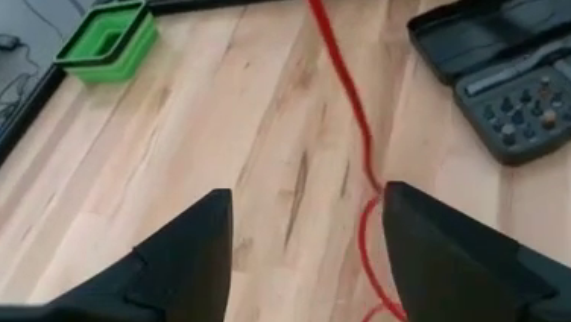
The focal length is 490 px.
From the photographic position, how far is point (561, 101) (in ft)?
1.230

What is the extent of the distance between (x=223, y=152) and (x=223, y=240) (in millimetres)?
403

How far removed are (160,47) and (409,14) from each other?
0.335 meters

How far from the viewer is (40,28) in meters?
2.752

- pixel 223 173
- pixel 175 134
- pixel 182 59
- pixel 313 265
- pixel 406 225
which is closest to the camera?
pixel 406 225

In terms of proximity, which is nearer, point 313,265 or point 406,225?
point 406,225

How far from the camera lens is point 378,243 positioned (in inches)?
14.96

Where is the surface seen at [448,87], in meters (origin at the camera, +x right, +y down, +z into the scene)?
(0.145, -0.066, 0.443)

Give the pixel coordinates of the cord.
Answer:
[342, 75]

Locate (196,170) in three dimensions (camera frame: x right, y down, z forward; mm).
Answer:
(-90, 9, 494)

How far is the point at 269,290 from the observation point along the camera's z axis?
1.272ft

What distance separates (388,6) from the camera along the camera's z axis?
0.537m

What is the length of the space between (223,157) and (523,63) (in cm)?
28.0

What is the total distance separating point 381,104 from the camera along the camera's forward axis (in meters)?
0.459

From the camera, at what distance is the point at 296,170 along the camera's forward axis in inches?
17.65

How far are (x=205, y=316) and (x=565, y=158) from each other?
1.172 feet

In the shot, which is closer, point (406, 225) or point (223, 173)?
point (406, 225)

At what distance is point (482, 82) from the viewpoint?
16.01 inches
